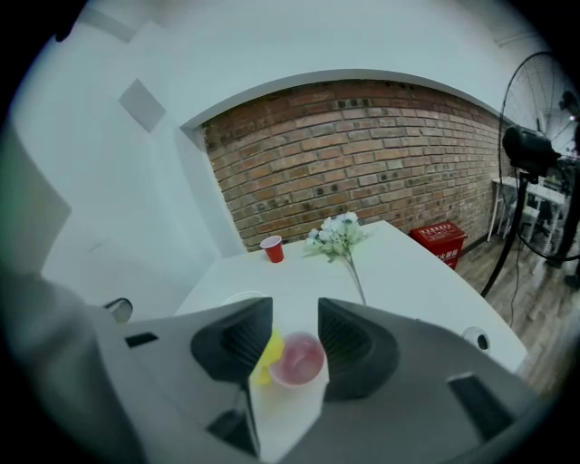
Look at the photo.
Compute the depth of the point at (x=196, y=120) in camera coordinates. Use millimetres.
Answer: About 440 mm.
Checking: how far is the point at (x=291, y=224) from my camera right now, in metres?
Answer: The camera is 0.749 m from the point at (x=291, y=224).
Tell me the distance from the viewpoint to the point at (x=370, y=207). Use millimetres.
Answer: It's 712 mm away.
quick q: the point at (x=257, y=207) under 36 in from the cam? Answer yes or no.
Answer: Yes
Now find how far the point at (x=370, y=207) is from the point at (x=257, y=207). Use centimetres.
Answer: Close to 62.5 cm.
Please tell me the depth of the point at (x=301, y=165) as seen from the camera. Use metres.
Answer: The depth is 0.633 m.
